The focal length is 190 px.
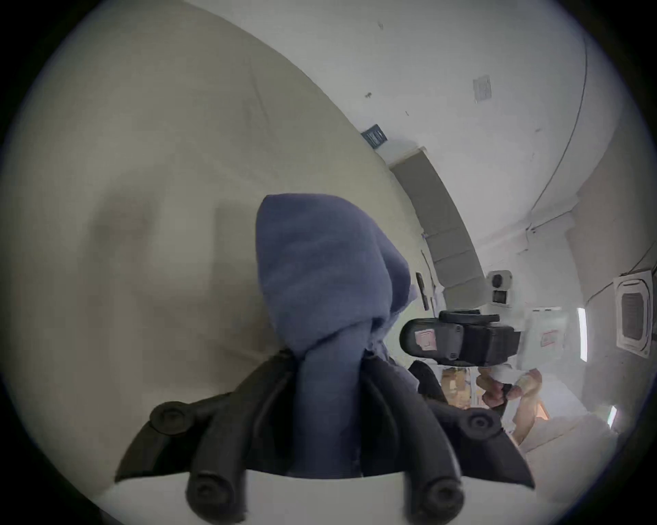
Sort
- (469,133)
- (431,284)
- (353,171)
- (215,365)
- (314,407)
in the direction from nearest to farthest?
(314,407)
(215,365)
(353,171)
(431,284)
(469,133)

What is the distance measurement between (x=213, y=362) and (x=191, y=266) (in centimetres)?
5.8

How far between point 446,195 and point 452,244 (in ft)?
1.074

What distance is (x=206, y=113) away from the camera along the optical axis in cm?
12.5

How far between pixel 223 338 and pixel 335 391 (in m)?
0.073

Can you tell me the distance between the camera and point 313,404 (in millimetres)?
67

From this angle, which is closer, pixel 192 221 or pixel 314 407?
pixel 314 407

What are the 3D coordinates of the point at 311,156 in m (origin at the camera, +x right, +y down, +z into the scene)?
(-0.027, -0.171, 0.279)

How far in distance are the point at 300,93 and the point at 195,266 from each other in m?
0.530

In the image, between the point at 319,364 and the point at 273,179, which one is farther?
the point at 273,179

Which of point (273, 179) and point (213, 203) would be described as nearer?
point (213, 203)

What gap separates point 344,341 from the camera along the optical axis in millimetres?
81

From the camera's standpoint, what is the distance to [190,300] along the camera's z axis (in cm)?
9.1

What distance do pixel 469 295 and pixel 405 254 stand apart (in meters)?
0.638

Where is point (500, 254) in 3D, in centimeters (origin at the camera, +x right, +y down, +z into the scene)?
(359.6, -18.9, 303.7)

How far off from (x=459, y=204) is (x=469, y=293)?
5.519 ft

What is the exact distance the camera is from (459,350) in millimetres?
140

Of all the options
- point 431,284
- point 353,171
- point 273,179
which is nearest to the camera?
point 273,179

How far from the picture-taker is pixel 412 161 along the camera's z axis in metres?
1.205

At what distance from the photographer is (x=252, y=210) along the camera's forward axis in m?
0.150

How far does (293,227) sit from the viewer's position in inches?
3.91

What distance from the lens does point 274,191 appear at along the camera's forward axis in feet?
0.588

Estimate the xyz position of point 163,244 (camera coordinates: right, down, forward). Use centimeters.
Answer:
(-9.5, -1.1, 8.5)
